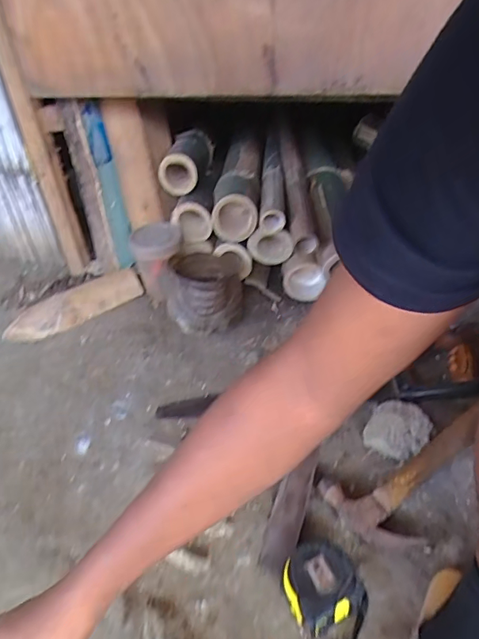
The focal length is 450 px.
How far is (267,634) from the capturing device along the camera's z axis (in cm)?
47.5

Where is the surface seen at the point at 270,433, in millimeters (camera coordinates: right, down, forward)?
(23, 86, 340)

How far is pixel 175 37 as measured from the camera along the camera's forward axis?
2.312 ft

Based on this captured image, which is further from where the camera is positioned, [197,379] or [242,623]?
[197,379]

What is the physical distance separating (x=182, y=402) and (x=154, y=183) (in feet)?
1.623

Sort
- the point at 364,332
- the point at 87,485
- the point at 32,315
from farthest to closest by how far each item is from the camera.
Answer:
the point at 32,315
the point at 87,485
the point at 364,332

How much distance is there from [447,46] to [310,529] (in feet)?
1.775

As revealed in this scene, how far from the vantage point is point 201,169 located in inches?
39.35

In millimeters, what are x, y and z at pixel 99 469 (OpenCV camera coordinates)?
(-207, 222, 662)

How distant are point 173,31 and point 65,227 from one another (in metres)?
0.534

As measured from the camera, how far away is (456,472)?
1.932 feet

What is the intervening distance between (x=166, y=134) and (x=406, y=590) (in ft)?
2.931

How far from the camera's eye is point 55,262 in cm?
113.8

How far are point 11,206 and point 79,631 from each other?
100.9 cm

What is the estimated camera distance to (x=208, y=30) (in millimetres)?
605

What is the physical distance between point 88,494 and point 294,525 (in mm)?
289

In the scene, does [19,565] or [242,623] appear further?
[19,565]

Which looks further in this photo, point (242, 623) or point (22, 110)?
point (22, 110)

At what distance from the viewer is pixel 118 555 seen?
1.089ft

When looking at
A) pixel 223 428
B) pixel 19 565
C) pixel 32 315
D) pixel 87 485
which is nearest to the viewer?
pixel 223 428

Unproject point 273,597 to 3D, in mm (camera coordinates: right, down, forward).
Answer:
(39, 313, 505)

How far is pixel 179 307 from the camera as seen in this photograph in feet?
2.799

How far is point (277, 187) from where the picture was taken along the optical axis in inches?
35.53
